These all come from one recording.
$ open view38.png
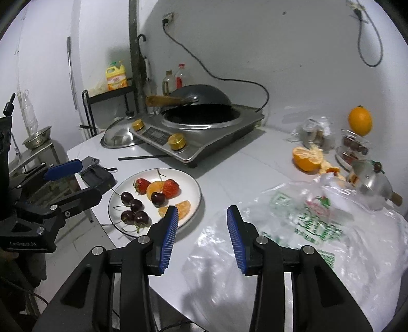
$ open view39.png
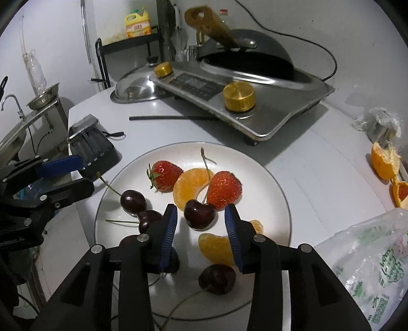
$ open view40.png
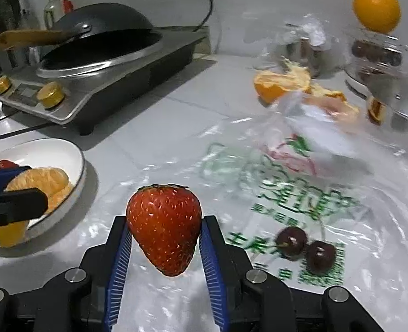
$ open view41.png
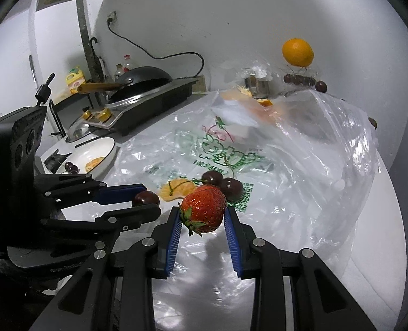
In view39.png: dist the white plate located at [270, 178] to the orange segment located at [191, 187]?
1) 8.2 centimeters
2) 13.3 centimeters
1) 8.2 centimeters
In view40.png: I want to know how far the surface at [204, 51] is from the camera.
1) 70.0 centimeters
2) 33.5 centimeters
1) 70.0 centimeters
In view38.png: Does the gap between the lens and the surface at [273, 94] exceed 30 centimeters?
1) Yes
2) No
1) Yes
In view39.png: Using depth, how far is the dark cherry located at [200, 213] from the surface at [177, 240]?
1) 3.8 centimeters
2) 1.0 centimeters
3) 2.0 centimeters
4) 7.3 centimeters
1) 3.8 centimeters
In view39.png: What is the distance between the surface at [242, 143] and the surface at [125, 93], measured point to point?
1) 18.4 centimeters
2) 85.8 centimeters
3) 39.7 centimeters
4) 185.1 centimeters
3) 39.7 centimeters
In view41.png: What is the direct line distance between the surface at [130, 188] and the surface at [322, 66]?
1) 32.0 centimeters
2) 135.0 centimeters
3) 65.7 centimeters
3) 65.7 centimeters
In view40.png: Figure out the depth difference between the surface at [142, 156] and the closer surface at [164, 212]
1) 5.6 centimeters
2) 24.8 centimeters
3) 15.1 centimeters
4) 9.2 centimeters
2) 24.8 centimeters
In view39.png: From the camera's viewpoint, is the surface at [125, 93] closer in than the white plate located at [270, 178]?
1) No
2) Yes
1) No
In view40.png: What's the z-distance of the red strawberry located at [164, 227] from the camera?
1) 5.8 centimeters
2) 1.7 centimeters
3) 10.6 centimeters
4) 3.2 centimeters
3) 10.6 centimeters
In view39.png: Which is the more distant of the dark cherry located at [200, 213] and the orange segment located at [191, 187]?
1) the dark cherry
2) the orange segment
2) the orange segment
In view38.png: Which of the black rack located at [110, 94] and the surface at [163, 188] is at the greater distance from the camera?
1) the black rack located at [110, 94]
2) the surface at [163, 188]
1) the black rack located at [110, 94]
